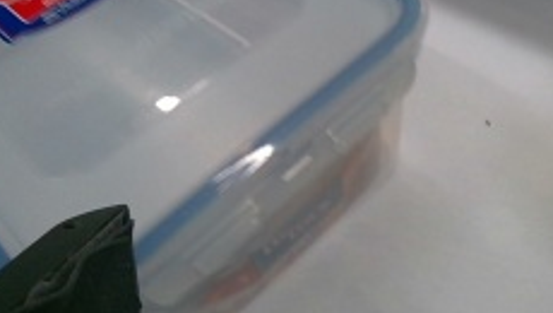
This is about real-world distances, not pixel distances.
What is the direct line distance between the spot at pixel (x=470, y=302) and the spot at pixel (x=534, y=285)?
approx. 2.1 cm

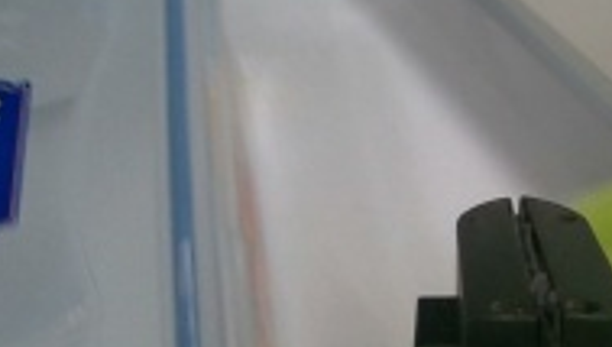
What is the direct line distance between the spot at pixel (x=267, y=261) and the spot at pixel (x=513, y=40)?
approx. 11.4 cm

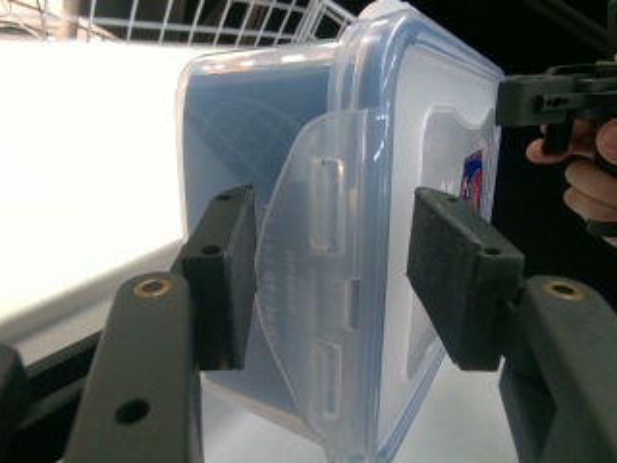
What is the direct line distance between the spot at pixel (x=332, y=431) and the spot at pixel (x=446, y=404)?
approx. 34.0 cm

